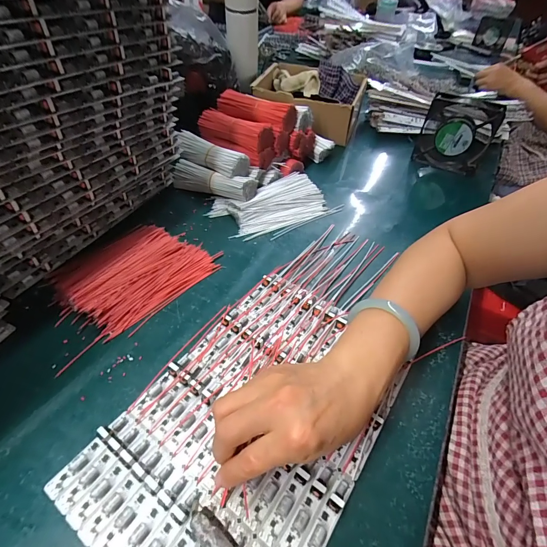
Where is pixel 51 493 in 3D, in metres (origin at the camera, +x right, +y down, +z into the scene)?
(-0.170, 0.168, 0.244)

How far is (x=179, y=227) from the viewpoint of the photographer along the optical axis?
47.7 centimetres

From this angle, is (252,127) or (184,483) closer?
(184,483)

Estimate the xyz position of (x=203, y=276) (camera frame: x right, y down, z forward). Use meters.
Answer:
(-0.090, 0.003, 0.407)

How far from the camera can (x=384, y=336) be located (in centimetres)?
28.0

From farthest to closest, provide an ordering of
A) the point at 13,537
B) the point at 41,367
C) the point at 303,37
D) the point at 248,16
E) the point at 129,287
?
the point at 303,37
the point at 248,16
the point at 129,287
the point at 41,367
the point at 13,537

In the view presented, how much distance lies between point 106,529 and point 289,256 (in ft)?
1.09

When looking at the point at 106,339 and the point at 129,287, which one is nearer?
the point at 106,339

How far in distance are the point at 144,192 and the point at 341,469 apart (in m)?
0.44

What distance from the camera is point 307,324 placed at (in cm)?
36.0

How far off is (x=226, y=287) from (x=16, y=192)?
233mm

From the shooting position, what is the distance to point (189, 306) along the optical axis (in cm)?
37.8

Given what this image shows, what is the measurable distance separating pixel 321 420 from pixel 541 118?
103.8 cm

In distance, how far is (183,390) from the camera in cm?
30.4

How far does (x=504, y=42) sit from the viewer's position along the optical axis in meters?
1.44

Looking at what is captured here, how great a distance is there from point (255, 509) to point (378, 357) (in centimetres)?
15.2

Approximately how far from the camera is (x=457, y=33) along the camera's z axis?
1614 mm

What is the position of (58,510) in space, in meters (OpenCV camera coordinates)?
(-0.160, 0.176, 0.237)

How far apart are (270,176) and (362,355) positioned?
0.37 metres

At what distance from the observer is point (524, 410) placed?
23.4 centimetres

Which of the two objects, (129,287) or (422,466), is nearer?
(422,466)

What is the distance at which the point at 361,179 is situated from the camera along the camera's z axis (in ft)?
1.95

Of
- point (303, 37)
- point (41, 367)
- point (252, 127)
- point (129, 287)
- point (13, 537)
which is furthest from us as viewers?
point (303, 37)
